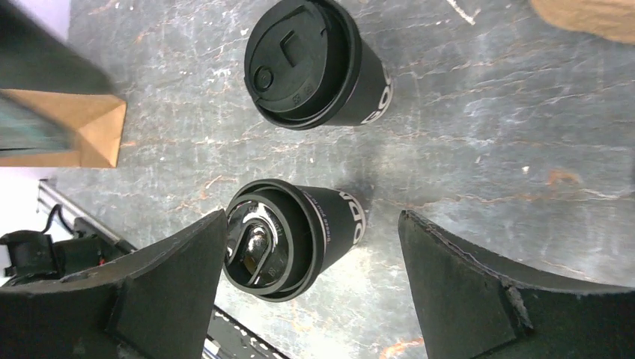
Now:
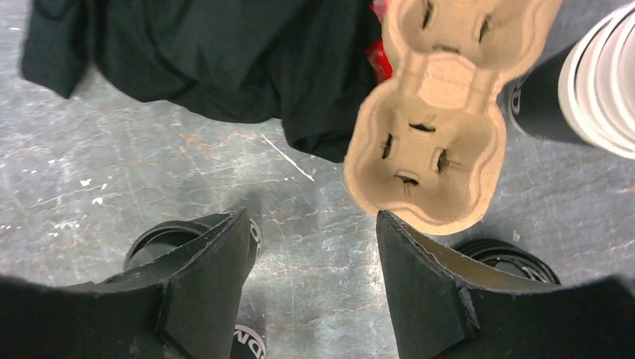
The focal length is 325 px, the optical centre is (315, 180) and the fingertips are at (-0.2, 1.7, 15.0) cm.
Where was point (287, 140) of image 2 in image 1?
out of view
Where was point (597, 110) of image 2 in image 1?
out of view
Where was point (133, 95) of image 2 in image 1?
out of view
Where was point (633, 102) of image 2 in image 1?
out of view
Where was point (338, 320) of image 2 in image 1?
[461, 209]
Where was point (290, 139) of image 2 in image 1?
out of view
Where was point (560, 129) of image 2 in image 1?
out of view
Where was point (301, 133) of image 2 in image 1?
out of view
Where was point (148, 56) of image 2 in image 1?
out of view
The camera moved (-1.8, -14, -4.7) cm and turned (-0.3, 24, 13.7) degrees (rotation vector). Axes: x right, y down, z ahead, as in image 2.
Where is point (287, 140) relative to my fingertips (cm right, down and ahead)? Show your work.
In image 1: out of view, so can't triangulate
Estimated depth ≈ 29.4 cm
Right of the camera = (x − centre x) × depth ÷ focal length = (287 − 315) × 29.4 ÷ 325 = -2.5 cm
Down from the camera = (y − centre y) × depth ÷ focal length = (140 − 180) × 29.4 ÷ 325 = -3.6 cm
From the fingertips = (right, down, depth) − fingertips = (-2.5, -3.6, 29.4) − (-0.2, 1.7, 15.0) = (-2.3, -5.3, 14.4) cm
Would closing now pinch that exact spot? no
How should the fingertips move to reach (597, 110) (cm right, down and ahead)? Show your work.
In image 1: out of view, so can't triangulate
Estimated depth ≈ 17.7 cm
Right of the camera ≈ 15.5 cm
Down from the camera ≈ -3.9 cm
From the fingertips = (right, down, depth) − fingertips = (15.5, -3.9, 17.7) − (-0.2, 1.7, 15.0) = (15.7, -5.6, 2.7) cm
Would closing now pinch that exact spot? no
